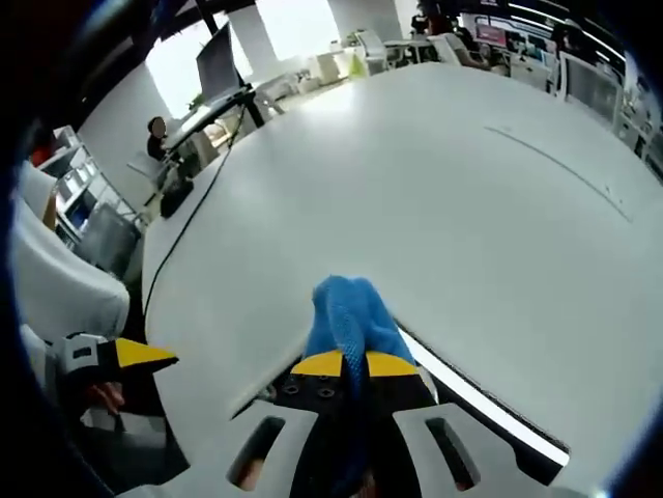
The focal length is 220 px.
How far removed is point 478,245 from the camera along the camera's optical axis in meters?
0.16

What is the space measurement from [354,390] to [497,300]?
11.8cm

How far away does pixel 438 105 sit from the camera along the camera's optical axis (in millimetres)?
315

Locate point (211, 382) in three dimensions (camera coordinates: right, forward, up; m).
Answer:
(-0.120, 0.143, -0.114)

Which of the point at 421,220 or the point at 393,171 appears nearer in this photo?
the point at 421,220

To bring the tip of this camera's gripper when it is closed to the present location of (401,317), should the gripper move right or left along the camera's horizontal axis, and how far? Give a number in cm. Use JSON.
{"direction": "right", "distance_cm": 2.7}

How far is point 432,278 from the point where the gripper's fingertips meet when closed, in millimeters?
69

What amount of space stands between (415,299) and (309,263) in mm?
94

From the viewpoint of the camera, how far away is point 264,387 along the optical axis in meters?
0.13

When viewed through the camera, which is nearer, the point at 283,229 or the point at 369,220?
the point at 369,220

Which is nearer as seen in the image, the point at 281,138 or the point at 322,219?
the point at 322,219

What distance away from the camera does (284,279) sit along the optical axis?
0.604ft

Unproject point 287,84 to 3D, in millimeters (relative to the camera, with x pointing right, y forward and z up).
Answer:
(-1230, 3472, 3581)

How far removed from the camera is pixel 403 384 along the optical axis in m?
0.07

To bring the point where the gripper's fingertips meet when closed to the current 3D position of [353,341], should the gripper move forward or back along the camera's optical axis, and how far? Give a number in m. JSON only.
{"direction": "back", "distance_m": 0.023}

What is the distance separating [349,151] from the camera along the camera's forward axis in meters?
0.27

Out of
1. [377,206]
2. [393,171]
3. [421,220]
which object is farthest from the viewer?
[393,171]

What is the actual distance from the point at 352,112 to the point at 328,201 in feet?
0.84

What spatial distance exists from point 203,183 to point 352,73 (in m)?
3.70

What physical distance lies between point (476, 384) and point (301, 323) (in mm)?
132

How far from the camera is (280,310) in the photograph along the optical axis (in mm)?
169

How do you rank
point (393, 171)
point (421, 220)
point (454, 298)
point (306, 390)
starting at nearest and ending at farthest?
1. point (306, 390)
2. point (454, 298)
3. point (421, 220)
4. point (393, 171)

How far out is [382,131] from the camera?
0.29 m

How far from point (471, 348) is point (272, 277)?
17.0cm

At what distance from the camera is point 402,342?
11.5cm

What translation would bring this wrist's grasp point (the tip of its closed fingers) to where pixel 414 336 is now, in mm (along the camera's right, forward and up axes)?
(34, 3, 2)

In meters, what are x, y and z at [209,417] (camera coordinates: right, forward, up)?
(-0.121, 0.124, -0.145)
